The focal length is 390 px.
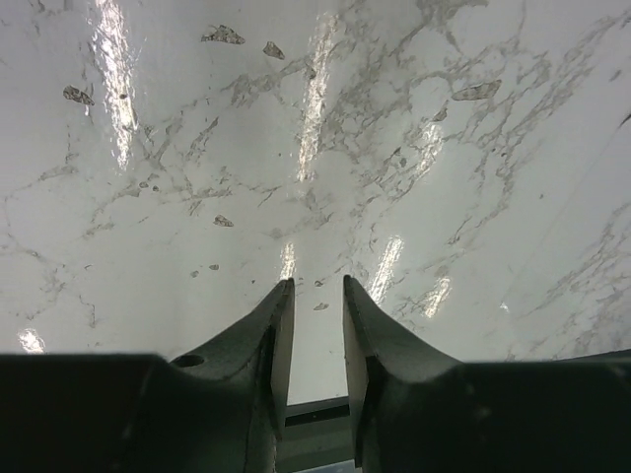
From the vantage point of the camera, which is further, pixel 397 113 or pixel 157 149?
pixel 397 113

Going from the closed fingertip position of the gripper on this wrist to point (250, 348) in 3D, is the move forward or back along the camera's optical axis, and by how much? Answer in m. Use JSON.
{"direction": "back", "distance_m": 0.068}

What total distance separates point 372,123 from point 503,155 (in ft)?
0.298

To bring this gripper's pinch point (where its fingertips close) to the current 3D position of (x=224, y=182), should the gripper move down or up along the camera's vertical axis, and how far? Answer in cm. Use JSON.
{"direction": "up", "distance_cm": 4.6}

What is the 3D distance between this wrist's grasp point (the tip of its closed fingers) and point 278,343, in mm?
45

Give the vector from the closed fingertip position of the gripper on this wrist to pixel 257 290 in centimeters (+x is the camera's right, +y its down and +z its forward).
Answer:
(-3.9, 1.5, 10.0)

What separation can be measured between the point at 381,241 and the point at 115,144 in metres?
0.159

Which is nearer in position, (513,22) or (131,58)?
(131,58)

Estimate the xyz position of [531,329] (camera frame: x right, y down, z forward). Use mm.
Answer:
(214, 93, 389)

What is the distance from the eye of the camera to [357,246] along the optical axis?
247 millimetres

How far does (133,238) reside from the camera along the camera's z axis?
201 mm

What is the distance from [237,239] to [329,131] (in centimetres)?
8.0

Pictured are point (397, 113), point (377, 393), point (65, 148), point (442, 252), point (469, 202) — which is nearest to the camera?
point (377, 393)

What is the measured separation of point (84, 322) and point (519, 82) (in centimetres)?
28.0

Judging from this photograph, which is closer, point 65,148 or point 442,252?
point 65,148

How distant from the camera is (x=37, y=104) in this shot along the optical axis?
150mm

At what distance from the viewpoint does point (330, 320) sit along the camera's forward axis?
0.291 metres

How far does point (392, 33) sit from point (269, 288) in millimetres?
162

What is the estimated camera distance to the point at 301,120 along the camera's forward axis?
0.183m

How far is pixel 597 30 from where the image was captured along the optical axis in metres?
0.192

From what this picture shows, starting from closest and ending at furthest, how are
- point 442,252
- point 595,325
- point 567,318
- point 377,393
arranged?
point 377,393, point 442,252, point 567,318, point 595,325

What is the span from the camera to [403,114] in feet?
0.639

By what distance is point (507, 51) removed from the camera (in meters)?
0.187

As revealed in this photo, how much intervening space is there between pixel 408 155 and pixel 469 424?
7.44 inches

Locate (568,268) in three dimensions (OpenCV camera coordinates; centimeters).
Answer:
(21.4, 2.6, 33.1)

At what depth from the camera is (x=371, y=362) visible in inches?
3.08

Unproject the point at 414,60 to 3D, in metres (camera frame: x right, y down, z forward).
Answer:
(0.043, -0.082, 0.178)
